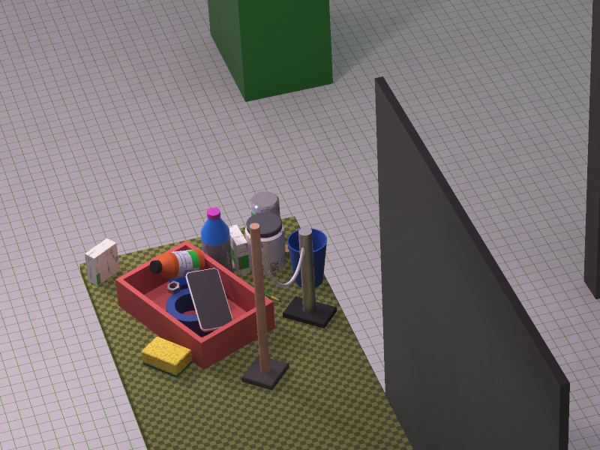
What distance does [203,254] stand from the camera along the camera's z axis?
17.417 ft

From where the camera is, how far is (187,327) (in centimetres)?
511.1

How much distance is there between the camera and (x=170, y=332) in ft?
16.921

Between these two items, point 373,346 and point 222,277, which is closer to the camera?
point 222,277

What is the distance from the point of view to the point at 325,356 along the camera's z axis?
5129 mm

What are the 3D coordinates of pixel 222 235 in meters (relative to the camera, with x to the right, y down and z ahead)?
(-0.171, 0.024, 5.277)

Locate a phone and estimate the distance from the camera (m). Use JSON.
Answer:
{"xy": [208, 299], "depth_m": 5.188}

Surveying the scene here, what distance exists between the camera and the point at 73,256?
6.574 meters

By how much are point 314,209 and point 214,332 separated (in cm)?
163.8

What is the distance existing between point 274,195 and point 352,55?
1974 millimetres

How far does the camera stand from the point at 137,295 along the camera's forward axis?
17.080 ft

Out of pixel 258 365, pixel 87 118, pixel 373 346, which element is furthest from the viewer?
pixel 87 118

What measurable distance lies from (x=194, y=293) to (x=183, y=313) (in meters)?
0.087

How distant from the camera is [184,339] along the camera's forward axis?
5119 millimetres

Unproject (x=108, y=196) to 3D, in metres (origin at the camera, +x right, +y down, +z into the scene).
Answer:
(-0.543, -0.080, 6.786)

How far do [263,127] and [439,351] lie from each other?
1.810 m

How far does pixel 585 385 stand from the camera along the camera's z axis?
6.053 meters

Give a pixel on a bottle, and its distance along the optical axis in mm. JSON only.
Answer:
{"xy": [178, 263], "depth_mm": 5247}

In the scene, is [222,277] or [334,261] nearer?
[222,277]
